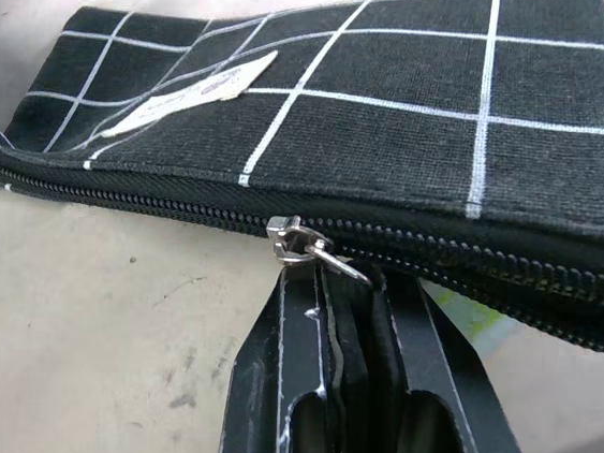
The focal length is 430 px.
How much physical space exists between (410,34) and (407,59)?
1.3cm

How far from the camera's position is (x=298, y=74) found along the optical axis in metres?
0.105

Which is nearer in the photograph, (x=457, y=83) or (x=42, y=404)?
(x=457, y=83)

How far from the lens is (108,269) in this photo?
13.9 cm

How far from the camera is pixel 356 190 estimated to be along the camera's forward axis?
74 mm

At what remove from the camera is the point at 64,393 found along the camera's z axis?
4.92 inches

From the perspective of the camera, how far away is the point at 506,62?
97mm

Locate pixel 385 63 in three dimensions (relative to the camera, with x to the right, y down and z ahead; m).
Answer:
(0.020, -0.039, 0.101)

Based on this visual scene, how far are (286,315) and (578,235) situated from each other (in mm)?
45

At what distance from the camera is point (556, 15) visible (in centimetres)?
10.7

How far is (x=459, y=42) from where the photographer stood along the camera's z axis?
0.341 ft

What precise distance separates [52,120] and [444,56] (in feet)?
0.467

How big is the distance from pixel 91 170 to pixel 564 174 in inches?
3.91

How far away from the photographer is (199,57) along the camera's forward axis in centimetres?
16.4

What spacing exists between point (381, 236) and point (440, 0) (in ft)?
0.279

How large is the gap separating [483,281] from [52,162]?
4.15 inches

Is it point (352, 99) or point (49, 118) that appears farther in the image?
point (49, 118)

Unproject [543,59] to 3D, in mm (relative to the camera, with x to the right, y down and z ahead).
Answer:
(56, -39, 97)

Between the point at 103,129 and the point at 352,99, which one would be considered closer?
the point at 352,99

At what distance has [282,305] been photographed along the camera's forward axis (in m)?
0.069

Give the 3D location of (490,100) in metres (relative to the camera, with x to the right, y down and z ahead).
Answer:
(0.039, -0.026, 0.088)
